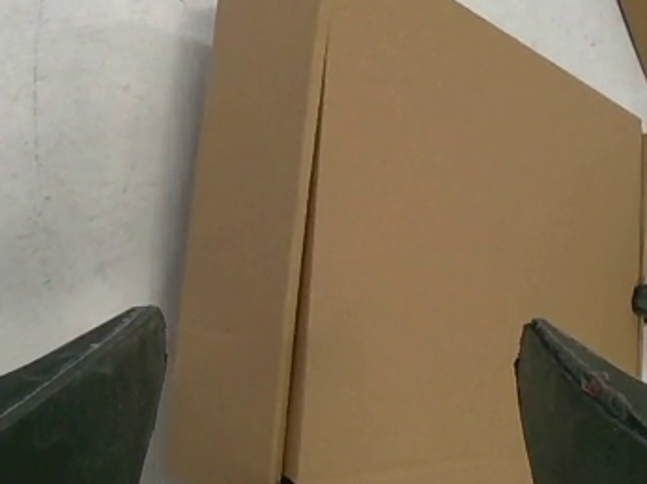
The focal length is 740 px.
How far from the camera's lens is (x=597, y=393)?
0.098 metres

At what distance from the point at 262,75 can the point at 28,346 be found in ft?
0.411

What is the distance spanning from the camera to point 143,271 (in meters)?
0.289

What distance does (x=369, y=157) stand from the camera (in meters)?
0.237

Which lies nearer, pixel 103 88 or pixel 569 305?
pixel 103 88

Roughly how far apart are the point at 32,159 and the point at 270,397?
126mm

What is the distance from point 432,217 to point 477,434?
8.5cm

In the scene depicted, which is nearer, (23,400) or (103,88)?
(23,400)

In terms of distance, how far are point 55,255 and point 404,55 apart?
143mm

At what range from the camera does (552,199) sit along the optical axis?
1.069ft

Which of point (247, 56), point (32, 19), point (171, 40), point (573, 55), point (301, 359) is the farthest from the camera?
point (573, 55)

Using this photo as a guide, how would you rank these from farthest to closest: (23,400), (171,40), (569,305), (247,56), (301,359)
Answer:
(569,305)
(171,40)
(247,56)
(301,359)
(23,400)

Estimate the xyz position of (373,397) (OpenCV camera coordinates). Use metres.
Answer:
(0.016, 0.050, 0.235)

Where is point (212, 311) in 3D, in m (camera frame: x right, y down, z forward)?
(-0.035, 0.022, 0.239)

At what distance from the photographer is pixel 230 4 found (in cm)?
25.7

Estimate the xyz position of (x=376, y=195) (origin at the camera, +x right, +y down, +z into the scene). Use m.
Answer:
(0.018, -0.015, 0.239)

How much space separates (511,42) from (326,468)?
7.33 inches

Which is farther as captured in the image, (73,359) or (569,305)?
(569,305)

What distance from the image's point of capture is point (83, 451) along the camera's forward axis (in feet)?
0.364

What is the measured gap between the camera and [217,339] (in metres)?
0.234

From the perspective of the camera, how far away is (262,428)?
8.44 inches

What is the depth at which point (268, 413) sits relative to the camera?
0.702ft

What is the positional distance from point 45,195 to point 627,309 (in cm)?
29.2
